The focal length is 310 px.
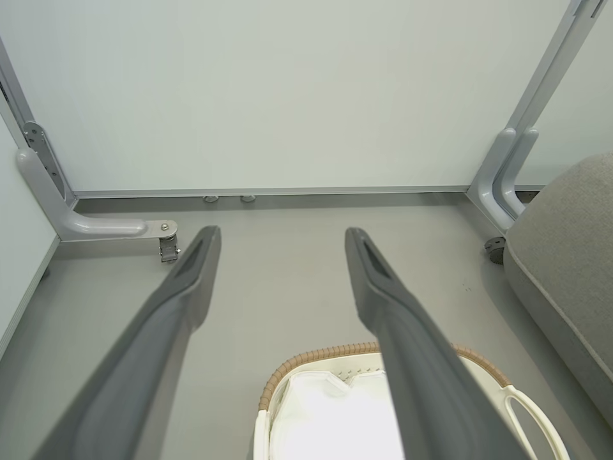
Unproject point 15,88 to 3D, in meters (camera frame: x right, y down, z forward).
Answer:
(-0.479, -0.234, 0.446)

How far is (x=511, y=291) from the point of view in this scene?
27.06 inches

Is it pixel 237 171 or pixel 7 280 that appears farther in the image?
pixel 237 171

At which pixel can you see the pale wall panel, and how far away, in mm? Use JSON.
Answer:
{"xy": [260, 96], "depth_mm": 554}

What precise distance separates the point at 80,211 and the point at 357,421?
2.325 ft

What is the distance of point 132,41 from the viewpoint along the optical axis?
1.470 feet

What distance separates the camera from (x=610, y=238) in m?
0.447

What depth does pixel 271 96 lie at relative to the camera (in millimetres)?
556

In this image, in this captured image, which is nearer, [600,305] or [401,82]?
[600,305]

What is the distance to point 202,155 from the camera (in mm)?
610

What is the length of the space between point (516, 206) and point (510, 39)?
0.380m

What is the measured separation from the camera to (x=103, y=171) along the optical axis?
0.588 m

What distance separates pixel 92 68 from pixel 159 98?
11.0 cm

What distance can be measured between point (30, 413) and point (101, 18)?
586 millimetres

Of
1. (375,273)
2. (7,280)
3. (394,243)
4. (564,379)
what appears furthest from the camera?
(394,243)

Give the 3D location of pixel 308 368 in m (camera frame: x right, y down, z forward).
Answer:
(0.003, 0.165, 0.377)

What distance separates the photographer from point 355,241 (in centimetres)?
9.9

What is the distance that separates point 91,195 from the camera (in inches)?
24.39
